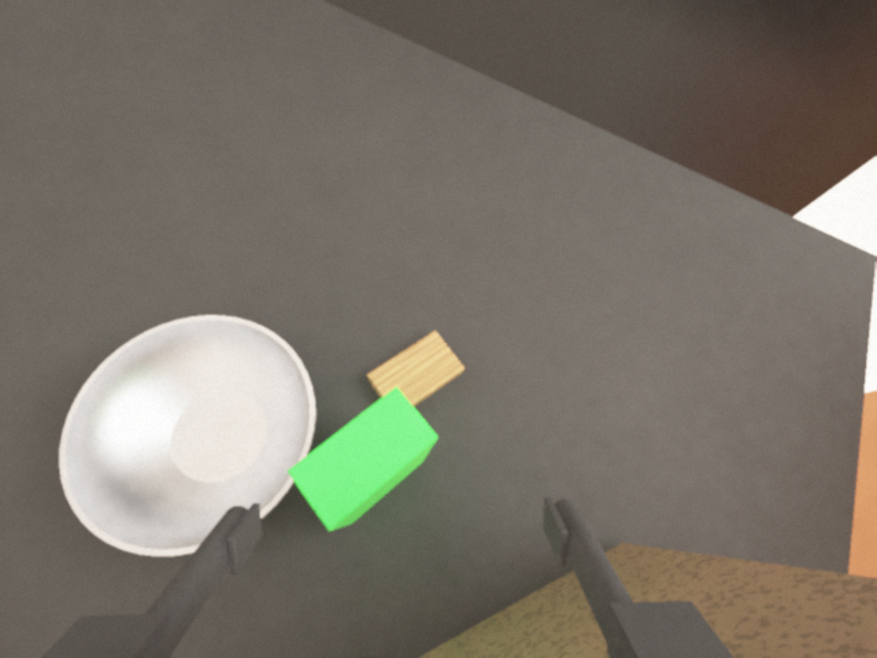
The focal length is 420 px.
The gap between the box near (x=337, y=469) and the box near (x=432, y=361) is 0.6cm.
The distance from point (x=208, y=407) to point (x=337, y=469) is 15.3cm.
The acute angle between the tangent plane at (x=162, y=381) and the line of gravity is 51°.
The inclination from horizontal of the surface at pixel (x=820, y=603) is 90°.
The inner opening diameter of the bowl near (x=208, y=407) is 12.9cm.
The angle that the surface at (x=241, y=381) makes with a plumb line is 61°.
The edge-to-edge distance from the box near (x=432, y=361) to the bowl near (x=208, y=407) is 4.2cm.
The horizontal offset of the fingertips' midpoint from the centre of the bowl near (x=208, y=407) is 12.7cm.
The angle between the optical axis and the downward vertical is 24°.
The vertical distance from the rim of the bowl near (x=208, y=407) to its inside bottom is 4.0cm.
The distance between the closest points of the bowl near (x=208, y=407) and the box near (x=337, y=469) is 0.9cm.
